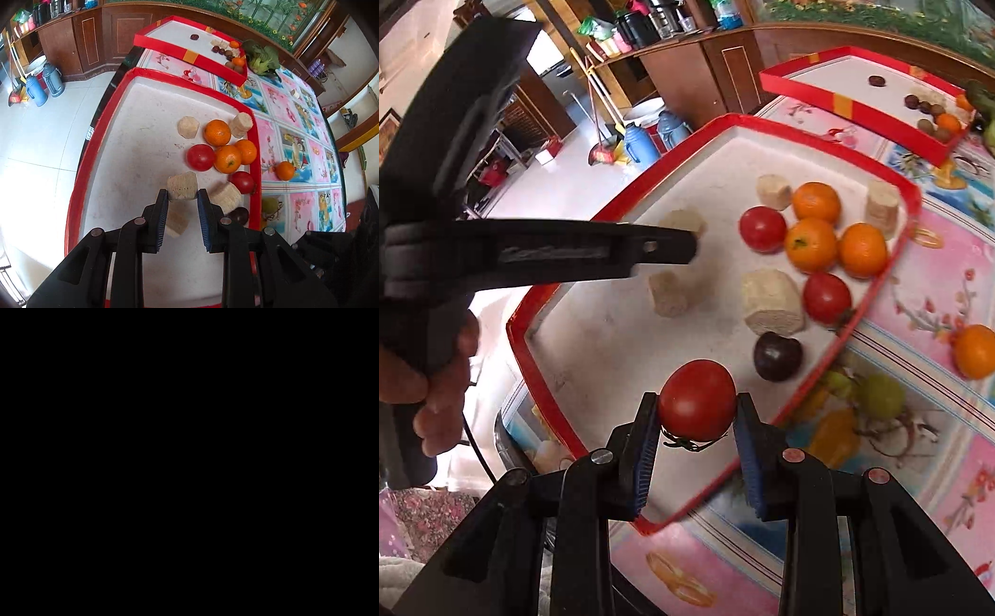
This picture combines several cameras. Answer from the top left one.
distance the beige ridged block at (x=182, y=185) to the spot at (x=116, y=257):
75 mm
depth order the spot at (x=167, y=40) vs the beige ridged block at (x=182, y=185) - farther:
the spot at (x=167, y=40)
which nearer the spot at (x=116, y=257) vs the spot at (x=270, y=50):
the spot at (x=116, y=257)
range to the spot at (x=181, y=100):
212 mm
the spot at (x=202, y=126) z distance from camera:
205 mm
